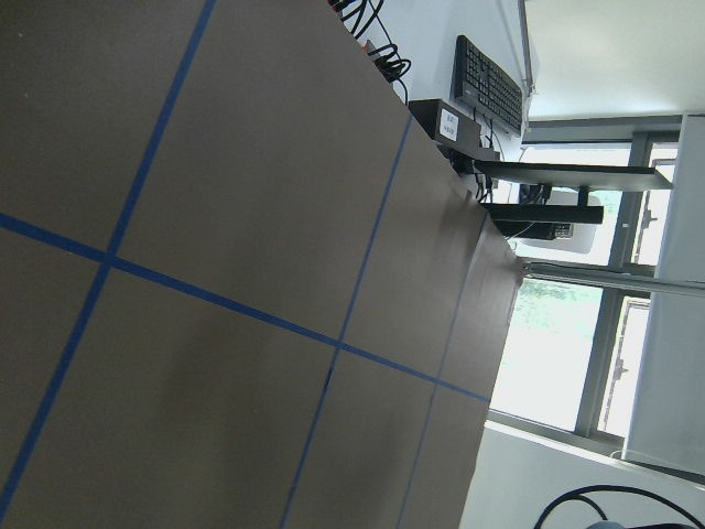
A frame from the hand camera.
Prompt: So how far away from us is point column 158, row 93 in this picture? No need to be exact.
Response: In camera coordinates, point column 158, row 93 has a depth of 474 millimeters.

Prompt: Please tell me the depth of point column 465, row 392 as seen from the camera. No need to be exact.
Response: Measured from the camera, point column 465, row 392 is 1221 millimeters away.

Prompt: distance from camera to point column 291, row 457? No need to be exact.
Response: The camera is separated from point column 291, row 457 by 708 millimeters.

Prompt: What distance is point column 456, row 464 from the camera at? No need to be exact.
Response: The distance between the lens and point column 456, row 464 is 1237 millimeters.

Prompt: Say the depth of point column 332, row 226. No need to be exact.
Response: Measured from the camera, point column 332, row 226 is 713 millimeters away.

Prompt: Figure out the depth difference between point column 453, row 185 and the closer point column 348, row 161
No need to be exact.
Response: Subtracting the depth of point column 348, row 161 from that of point column 453, row 185 gives 288 millimeters.

